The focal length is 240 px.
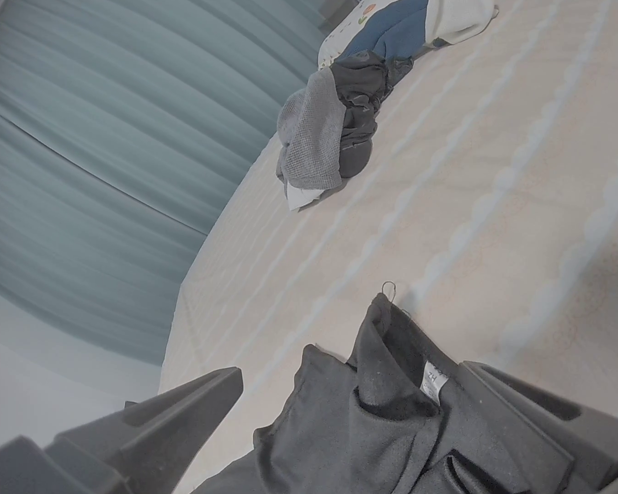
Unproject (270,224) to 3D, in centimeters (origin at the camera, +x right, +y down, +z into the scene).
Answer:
(-8.2, -4.8, 50.5)

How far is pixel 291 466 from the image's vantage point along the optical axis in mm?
166

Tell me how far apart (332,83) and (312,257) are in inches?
10.57

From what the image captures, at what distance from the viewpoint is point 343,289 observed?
0.774 feet

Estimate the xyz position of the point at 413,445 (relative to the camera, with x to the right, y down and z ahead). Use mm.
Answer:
(55, 112, 99)

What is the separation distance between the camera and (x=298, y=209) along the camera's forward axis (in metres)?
0.419

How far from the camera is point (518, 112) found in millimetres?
144

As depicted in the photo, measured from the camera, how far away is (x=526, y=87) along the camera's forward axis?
0.141 meters

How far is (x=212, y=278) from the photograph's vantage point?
755 millimetres

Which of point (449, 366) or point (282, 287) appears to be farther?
point (282, 287)

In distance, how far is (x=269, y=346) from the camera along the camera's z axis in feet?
0.986

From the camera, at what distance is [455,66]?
0.240 m

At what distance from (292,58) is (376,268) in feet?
5.011

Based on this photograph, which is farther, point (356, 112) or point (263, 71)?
point (263, 71)

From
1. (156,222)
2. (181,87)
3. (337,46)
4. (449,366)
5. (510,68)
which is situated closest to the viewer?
(449,366)

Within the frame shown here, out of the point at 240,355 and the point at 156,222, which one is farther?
the point at 156,222

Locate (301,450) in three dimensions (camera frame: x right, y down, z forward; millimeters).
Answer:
(-12, 178, 170)

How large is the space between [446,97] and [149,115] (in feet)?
5.179

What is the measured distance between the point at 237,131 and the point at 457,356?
1.557m

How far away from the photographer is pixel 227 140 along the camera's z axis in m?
1.375

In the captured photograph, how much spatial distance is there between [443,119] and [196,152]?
1487 mm

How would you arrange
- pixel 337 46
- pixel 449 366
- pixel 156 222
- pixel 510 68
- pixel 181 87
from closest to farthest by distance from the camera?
pixel 449 366, pixel 510 68, pixel 337 46, pixel 181 87, pixel 156 222

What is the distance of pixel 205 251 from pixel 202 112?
82.3 centimetres
